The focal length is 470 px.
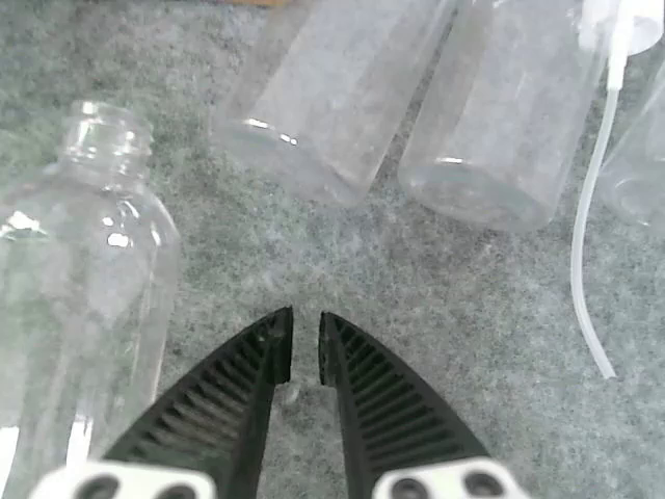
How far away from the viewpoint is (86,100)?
5.32 inches

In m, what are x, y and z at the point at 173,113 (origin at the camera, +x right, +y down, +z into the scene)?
(-0.050, -0.040, 0.139)

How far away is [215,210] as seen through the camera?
138mm

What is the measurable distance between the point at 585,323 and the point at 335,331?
8.9cm

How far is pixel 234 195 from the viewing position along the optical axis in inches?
5.48

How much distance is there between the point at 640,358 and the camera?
156mm

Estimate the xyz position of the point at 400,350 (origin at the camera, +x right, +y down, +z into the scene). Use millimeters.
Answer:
(18, 31, 144)

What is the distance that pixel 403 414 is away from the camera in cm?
9.4

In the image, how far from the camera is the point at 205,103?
0.140m

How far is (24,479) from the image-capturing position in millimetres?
126

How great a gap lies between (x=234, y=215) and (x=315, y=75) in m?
0.050

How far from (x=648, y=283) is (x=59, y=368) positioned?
184 millimetres

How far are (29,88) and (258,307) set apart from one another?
9.0cm

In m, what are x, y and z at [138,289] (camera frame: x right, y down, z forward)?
(-0.058, 0.011, 0.134)

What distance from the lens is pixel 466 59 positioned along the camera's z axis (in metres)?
0.152

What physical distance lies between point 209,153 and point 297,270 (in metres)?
0.044

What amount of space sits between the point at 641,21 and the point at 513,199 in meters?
0.080

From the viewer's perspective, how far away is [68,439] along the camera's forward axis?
0.421ft
